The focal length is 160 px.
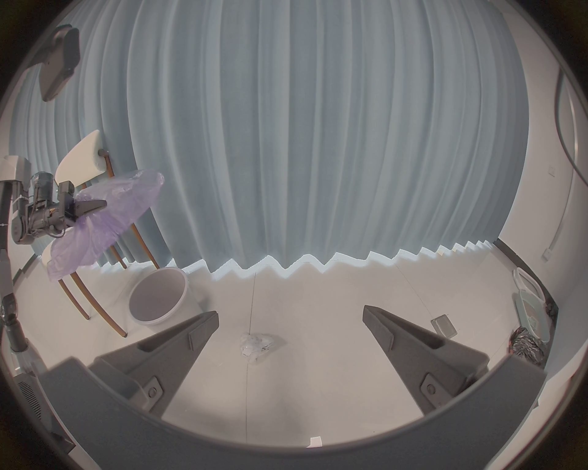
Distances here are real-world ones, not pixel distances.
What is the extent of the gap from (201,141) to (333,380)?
0.940m

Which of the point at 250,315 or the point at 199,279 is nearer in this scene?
the point at 250,315

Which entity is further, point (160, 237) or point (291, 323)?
point (160, 237)

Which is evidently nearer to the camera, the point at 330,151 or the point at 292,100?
the point at 292,100

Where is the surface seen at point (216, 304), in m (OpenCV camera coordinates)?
(-0.334, 0.297, 0.614)

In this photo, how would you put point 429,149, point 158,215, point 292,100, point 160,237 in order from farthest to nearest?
point 160,237 → point 158,215 → point 429,149 → point 292,100

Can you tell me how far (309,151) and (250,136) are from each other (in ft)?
0.705

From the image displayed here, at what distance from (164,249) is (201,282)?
312mm

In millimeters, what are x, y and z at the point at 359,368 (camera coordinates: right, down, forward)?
(216, 436, 402)

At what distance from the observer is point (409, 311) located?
0.554m

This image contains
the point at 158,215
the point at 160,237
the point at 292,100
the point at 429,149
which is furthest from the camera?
the point at 160,237

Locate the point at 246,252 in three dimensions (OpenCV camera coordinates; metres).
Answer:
(-0.212, 0.075, 0.703)

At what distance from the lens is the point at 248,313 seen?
1.937 ft

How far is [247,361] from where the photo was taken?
43.4 centimetres

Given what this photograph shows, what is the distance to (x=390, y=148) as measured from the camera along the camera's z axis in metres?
0.496

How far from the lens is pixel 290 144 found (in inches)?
18.49

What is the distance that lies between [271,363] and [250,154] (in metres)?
0.718

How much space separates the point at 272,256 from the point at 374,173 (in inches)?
23.75

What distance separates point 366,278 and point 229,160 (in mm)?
779

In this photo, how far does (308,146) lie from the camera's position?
19.99 inches

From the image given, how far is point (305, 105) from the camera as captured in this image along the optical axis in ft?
1.404

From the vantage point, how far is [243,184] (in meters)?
0.555

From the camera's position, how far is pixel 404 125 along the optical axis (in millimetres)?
446
